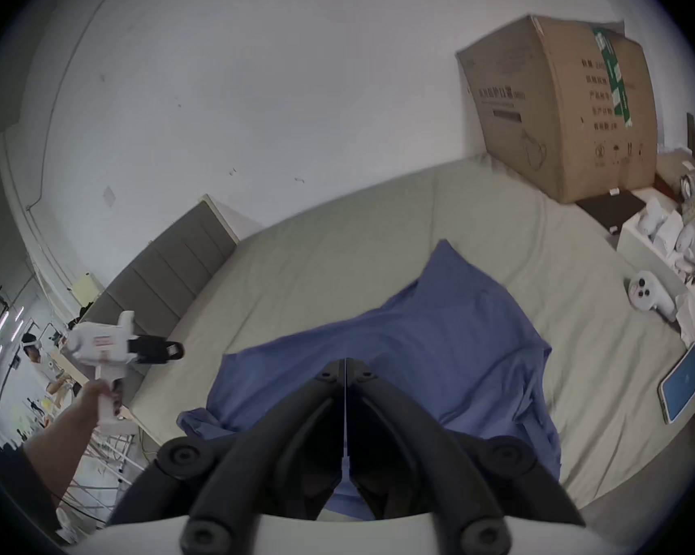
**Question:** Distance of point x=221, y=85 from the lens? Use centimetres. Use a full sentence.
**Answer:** The distance from the camera to point x=221, y=85 is 77.0 centimetres.

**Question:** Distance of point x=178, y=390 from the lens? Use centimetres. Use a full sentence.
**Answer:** The distance from the camera to point x=178, y=390 is 51.3 centimetres.

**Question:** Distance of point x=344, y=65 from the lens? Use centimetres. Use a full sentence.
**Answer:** The distance from the camera to point x=344, y=65 is 70.9 centimetres.

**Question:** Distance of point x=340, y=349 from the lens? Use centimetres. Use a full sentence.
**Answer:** The distance from the camera to point x=340, y=349 is 42.2 centimetres.

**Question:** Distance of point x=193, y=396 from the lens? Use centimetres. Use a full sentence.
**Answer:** The distance from the camera to point x=193, y=396 is 47.6 centimetres.

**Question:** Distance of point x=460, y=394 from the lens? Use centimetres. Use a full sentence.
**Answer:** The distance from the camera to point x=460, y=394 is 27.2 centimetres.

